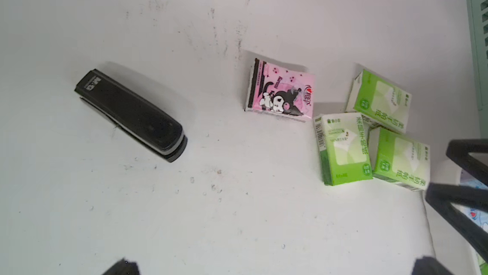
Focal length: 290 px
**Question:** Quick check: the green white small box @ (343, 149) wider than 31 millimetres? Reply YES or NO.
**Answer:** YES.

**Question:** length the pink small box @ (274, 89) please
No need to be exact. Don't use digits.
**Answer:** Seventy-two millimetres.

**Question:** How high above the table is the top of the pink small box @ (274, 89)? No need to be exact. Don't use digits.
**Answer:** Thirty millimetres.

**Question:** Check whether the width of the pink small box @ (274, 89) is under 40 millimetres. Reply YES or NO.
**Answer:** NO.

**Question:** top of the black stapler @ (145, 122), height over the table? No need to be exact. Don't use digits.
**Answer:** Forty-five millimetres.

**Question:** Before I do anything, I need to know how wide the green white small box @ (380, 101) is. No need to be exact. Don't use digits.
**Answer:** Seventy-seven millimetres.

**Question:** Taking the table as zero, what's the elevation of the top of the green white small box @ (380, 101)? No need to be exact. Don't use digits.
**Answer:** Thirty millimetres.

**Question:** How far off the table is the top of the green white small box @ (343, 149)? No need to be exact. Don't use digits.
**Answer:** Thirty-one millimetres.

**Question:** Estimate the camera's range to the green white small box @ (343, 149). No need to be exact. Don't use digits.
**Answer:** Three hundred eighteen millimetres.

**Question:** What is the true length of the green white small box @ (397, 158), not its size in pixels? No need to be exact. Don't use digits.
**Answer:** Seventy-eight millimetres.

